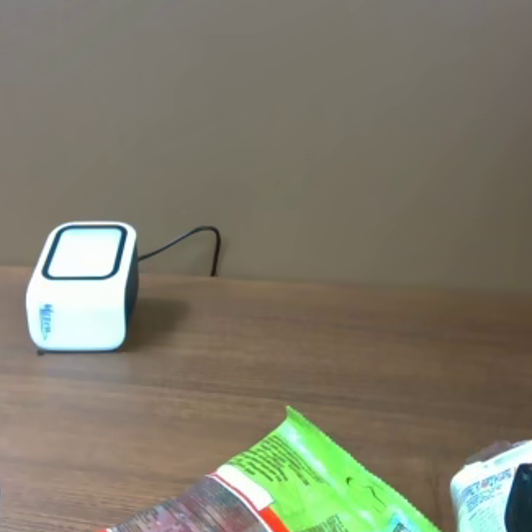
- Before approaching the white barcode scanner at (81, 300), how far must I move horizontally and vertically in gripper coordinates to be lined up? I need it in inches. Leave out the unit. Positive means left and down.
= (6.1, 5.2)
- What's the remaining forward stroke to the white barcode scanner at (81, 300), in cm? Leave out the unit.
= 35.6
